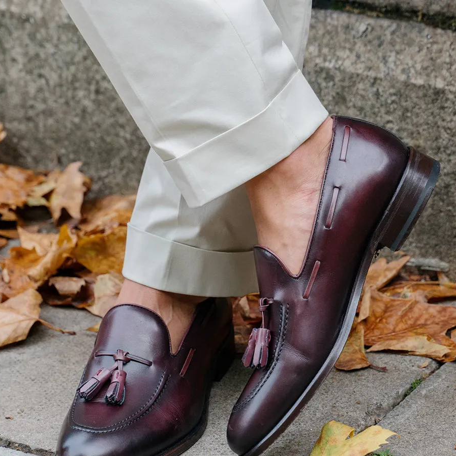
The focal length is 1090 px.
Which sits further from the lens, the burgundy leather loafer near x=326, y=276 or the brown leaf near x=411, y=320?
The brown leaf, it's more distant.
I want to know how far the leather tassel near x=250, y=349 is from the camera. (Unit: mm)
Around 852mm.
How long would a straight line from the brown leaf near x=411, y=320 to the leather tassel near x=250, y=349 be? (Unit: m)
0.283m or so.
